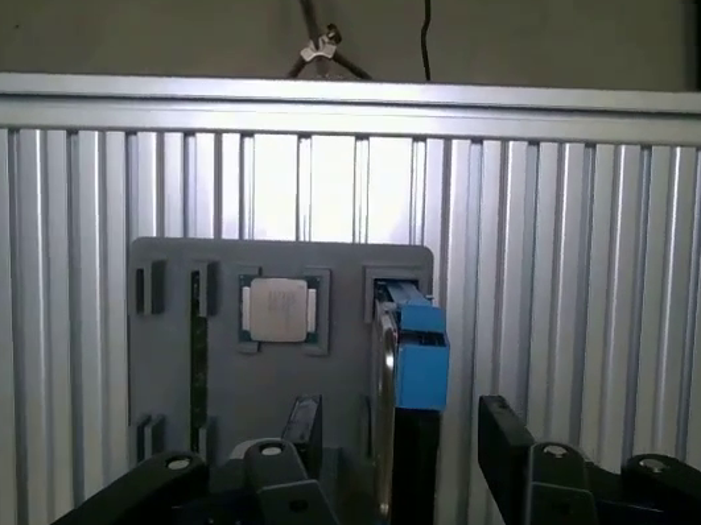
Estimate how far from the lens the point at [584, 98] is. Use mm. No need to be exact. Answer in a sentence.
From the viewpoint of this photo, the point at [584, 98] is 355 mm away.
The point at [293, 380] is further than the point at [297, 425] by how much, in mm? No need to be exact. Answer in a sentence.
Taking the point at [297, 425] as the reference, the point at [293, 380] is farther away by 233 mm.
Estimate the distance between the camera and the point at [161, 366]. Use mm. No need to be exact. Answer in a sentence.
From the lens, the point at [161, 366] is about 364 mm away.
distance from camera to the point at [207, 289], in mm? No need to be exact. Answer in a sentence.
Measured from the camera, the point at [207, 289] is 340 mm away.
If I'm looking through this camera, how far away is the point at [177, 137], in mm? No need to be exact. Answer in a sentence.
Relative to the camera, the point at [177, 137] sits at a depth of 359 mm.
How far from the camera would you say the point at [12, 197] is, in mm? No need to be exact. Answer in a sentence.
The depth of the point at [12, 197] is 365 mm.
